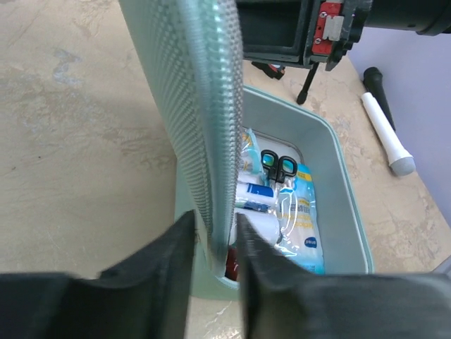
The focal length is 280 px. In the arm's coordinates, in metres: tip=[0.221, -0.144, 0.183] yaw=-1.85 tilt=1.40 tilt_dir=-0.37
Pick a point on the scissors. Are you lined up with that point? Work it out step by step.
Scissors: at (280, 167)
Spot straight below the gripper: (141, 272)
Offset right in the picture ≈ 0.171 m
Offset up in the picture ≈ 0.157 m
Picture right, in the arm's axes = (cos(yaw), sin(yaw)) = (cos(-1.85), sin(-1.85)) = (-0.276, -0.961)
Picture up, in the arm's axes = (-sin(yaw), cos(yaw)) = (0.961, -0.276)
Move = offset right × picture right + offset up × picture up = 0.171 × (-0.276, -0.961) + 0.157 × (0.961, -0.276) = (0.104, -0.208) m
New position = tip + move = (0.221, -0.144) + (0.104, -0.208) = (0.325, -0.352) m
Length of the move = √(0.104² + (-0.208)²) = 0.233 m
Lined up (within 0.02 m)? 0.233 ≥ 0.02, so no
